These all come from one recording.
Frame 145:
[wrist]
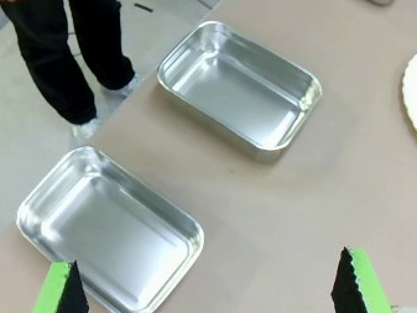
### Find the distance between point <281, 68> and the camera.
0.566 m.

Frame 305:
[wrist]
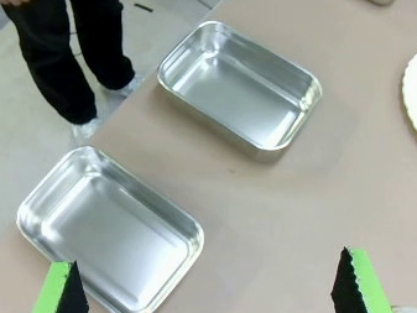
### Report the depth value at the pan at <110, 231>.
0.509 m.

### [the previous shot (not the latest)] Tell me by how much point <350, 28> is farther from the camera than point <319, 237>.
0.139 m.

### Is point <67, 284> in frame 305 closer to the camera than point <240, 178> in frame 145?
Yes.

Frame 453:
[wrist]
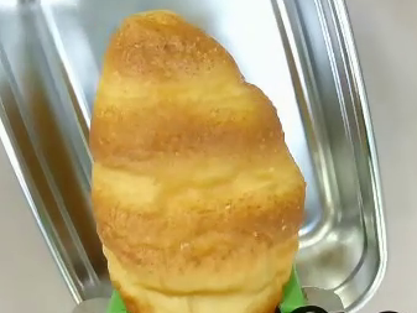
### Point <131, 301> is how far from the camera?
0.111 m.

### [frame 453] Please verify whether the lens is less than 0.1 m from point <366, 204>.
No.

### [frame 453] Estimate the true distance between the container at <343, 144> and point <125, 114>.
0.108 m.

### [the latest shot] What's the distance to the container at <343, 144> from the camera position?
0.179 m.

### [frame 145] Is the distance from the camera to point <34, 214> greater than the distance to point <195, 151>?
No.

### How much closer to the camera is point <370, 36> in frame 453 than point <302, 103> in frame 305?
0.383 m.

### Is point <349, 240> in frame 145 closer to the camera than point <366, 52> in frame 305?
Yes.

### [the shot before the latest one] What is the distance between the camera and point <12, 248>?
0.495 m.

